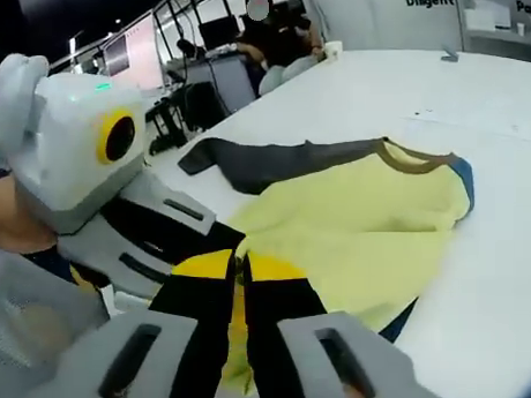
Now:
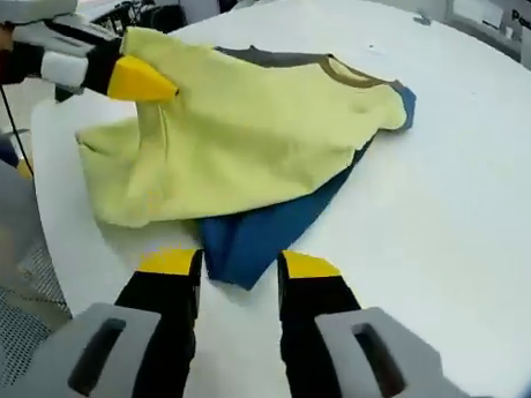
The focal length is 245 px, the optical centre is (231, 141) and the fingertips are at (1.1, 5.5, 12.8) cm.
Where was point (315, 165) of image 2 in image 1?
[399, 290]
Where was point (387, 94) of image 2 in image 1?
[448, 177]
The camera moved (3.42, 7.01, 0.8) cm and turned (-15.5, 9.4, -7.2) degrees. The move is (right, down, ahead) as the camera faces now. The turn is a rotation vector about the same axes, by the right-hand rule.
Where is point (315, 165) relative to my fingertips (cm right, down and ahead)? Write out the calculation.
In image 1: (399, 290)
Lens distortion: too large to triangulate
Estimated depth ≈ 18.0 cm
Right of the camera ≈ 6.5 cm
Down from the camera ≈ 1.8 cm
From the fingertips = (right, down, depth) - fingertips = (6.5, 1.8, 18.0) - (1.1, 5.5, 12.8) = (5.4, -3.7, 5.2) cm
If I closed now, would that point be between the fingertips? no
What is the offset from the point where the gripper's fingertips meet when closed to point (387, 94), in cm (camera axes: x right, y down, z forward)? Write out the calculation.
In image 1: (448, 177)
Lens distortion: too large to triangulate
Estimated depth ≈ 25.4 cm
Right of the camera ≈ 19.2 cm
Down from the camera ≈ -5.9 cm
From the fingertips = (right, down, depth) - fingertips = (19.2, -5.9, 25.4) - (1.1, 5.5, 12.8) = (18.1, -11.4, 12.6) cm
If I closed now, would that point be between the fingertips? no
